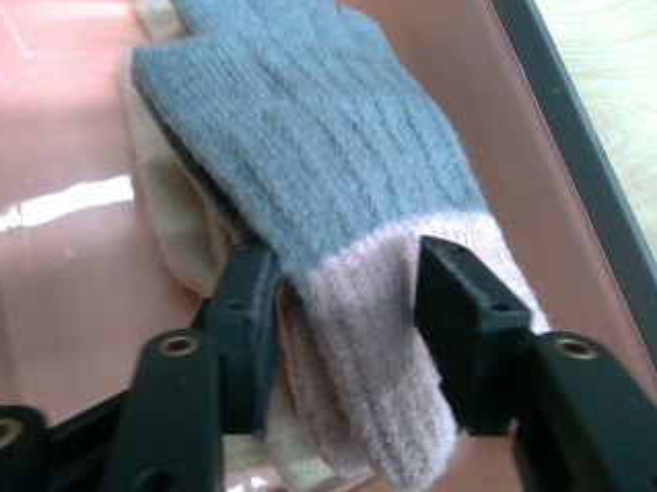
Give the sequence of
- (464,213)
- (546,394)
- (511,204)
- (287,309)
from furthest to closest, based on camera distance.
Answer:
(511,204)
(464,213)
(287,309)
(546,394)

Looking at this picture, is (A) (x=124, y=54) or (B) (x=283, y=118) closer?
(B) (x=283, y=118)

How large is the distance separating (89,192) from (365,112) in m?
0.107

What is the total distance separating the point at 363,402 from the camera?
100 mm

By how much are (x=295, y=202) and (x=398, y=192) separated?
0.092 ft

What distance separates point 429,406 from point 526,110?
0.118 metres

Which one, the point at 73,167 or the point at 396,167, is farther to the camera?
the point at 73,167

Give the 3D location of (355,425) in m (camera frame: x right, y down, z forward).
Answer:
(0.006, 0.041, 0.103)

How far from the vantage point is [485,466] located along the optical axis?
20.2 cm

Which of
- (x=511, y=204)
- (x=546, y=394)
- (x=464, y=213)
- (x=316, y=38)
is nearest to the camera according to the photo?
(x=546, y=394)

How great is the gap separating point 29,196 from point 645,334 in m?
0.214

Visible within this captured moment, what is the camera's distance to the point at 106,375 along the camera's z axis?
149 mm

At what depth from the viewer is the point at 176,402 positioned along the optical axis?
0.182ft

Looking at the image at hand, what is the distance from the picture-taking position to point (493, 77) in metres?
0.177

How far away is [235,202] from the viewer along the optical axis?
104mm

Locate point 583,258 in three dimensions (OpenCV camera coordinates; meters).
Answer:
(0.090, 0.004, 0.161)

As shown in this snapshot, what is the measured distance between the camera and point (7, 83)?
0.520 feet

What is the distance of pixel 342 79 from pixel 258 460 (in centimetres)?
12.2

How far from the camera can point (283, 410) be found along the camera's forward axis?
12.7 centimetres

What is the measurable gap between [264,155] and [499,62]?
0.116 m

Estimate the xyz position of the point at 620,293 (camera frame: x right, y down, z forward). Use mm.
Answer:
(98, 16, 154)

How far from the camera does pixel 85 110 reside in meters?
0.169

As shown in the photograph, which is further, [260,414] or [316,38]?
[316,38]
